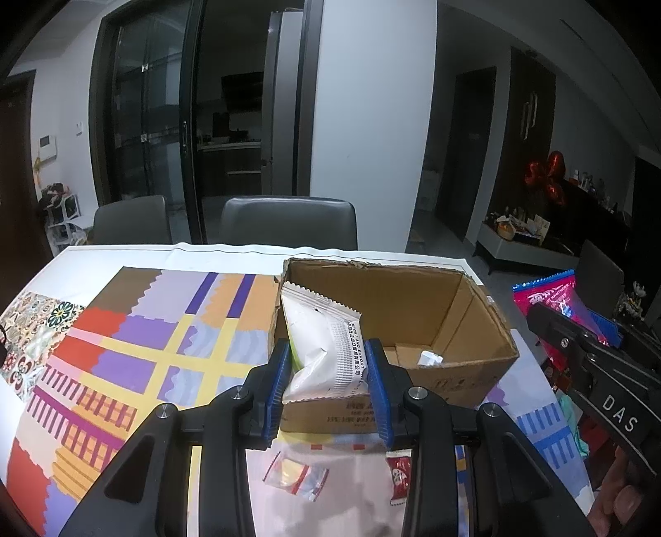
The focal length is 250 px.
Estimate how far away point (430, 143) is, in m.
2.868
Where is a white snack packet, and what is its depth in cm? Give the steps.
Pixel: (320, 346)
Opposite edges: (291, 343), (362, 342)
Size in pixels = sqrt((362 - 291)**2 + (343 - 342)**2) = 71 px
Physical size ~ 3.0 cm
Depth = focal length * physical size / size in pixels = 250 * 3.0 / 71 = 10.6 cm
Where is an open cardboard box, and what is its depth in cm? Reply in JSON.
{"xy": [417, 297], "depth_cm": 31.6}
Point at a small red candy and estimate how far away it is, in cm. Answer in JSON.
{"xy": [400, 475], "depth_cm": 20.4}
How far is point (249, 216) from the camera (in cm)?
63.5
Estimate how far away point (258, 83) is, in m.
2.389
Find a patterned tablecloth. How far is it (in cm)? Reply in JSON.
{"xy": [136, 331], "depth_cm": 35.3}
